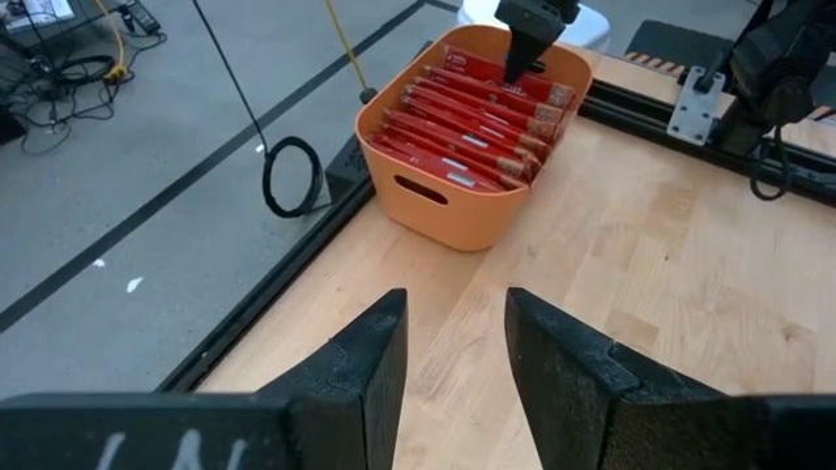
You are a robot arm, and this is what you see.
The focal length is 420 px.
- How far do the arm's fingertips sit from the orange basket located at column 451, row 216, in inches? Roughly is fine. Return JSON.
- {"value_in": 12}
